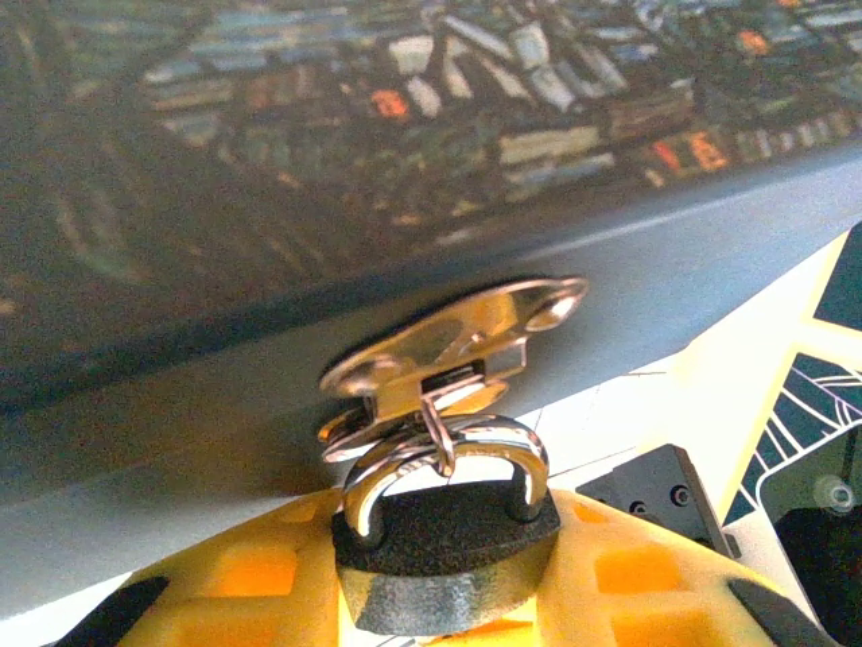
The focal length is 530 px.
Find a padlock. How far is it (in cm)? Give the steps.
Position in the image: (438, 560)
Edge pixels: (336, 546), (553, 508)
Size in pixels = √((553 - 336)² + (546 - 508)²) = 220 px
Real size ≈ 3.2 cm
Distance = focal length × real size / size in pixels = 530 × 3.2 / 220 = 7.7 cm
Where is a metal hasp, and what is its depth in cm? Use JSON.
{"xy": [447, 364], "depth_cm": 6.2}
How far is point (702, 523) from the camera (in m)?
0.15
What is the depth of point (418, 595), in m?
0.07
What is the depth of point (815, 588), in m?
0.12
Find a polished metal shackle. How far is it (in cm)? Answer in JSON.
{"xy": [494, 437], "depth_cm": 7.1}
